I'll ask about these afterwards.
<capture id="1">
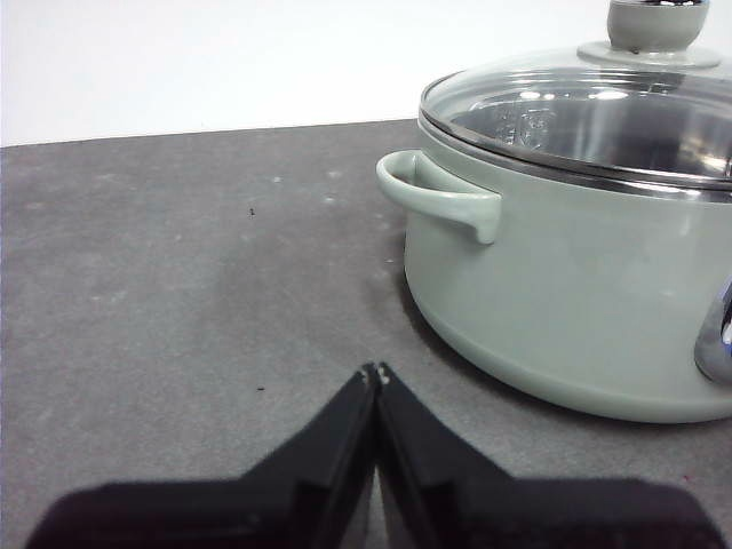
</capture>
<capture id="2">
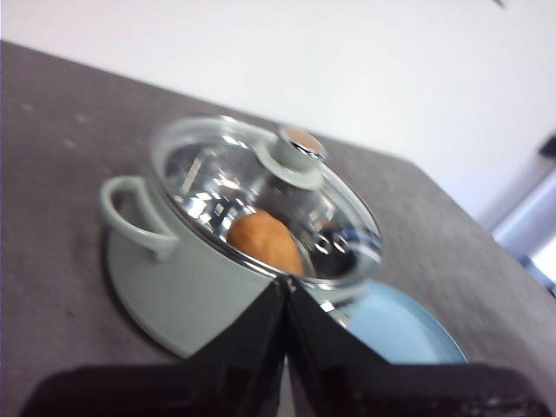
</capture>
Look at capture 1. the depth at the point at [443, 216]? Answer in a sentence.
The point at [443, 216] sits about 23.3cm away.
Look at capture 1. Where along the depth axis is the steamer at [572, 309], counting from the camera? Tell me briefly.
Around 23.1cm.
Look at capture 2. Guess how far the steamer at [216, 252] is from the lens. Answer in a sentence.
The depth is 27.2cm.
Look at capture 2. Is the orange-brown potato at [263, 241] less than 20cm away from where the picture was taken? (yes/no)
no
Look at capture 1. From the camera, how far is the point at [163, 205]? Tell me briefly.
52.1cm, roughly.
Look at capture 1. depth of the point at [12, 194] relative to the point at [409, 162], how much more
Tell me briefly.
26.7cm more distance.
